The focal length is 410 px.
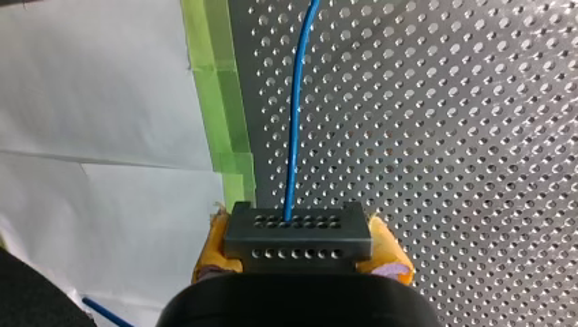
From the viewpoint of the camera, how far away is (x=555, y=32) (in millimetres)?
358

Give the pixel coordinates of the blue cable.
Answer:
[295, 136]

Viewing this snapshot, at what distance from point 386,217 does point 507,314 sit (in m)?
0.187

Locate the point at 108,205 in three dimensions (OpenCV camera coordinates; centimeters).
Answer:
(-24.6, 4.1, 55.6)

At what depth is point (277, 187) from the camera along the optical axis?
47.9 centimetres

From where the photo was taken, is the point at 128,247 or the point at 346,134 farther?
the point at 128,247

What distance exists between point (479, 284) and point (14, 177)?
62.3cm

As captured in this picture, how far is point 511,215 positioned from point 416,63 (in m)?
0.192

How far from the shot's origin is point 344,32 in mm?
395

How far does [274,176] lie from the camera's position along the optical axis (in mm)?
477

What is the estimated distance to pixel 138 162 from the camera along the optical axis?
1.685 feet

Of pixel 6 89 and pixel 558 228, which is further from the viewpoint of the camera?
pixel 6 89

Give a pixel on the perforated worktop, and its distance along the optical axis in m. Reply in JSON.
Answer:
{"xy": [443, 136], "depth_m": 0.415}

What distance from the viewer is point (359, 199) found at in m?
0.463

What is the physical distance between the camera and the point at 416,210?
457 millimetres

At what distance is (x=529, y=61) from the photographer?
372mm

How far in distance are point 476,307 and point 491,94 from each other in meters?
0.259

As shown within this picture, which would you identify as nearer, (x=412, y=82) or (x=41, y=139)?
(x=412, y=82)

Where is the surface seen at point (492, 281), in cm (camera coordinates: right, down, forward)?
(23.1, 12.2, 47.1)

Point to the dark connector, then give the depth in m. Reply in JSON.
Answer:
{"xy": [299, 230], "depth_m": 0.119}
